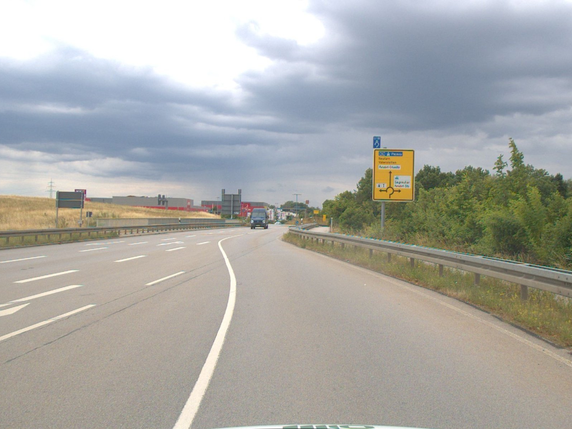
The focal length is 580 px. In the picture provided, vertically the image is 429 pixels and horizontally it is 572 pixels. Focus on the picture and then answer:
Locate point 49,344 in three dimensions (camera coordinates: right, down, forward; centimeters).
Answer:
(-282, 148, 696)

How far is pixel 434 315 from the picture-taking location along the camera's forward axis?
896cm

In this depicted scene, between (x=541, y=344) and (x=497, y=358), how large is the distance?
110cm

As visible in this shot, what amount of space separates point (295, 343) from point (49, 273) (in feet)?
34.9

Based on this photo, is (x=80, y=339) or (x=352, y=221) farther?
(x=352, y=221)

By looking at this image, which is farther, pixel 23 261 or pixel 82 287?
pixel 23 261

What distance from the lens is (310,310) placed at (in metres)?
9.40

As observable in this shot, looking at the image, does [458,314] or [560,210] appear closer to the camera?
[458,314]

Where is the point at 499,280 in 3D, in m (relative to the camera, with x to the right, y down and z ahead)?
(4.50, 1.33, 12.09)

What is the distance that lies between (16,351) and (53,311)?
2758 millimetres

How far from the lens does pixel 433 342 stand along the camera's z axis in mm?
6926

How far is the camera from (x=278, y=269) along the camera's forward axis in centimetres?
1654

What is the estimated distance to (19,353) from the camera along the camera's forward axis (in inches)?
255

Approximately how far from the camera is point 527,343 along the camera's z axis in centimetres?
695

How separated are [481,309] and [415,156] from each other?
923 inches

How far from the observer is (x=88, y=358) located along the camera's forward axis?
6254mm

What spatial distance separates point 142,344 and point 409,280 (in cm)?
827

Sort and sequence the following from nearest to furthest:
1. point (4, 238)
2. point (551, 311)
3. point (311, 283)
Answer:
point (551, 311)
point (311, 283)
point (4, 238)

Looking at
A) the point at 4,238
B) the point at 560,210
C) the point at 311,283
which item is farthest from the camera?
the point at 4,238

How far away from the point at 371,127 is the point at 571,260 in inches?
688

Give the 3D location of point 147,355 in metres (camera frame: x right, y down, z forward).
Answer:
(-1.53, 1.48, 6.40)

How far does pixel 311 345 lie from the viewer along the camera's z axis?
22.7 ft

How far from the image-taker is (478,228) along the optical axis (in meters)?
22.6
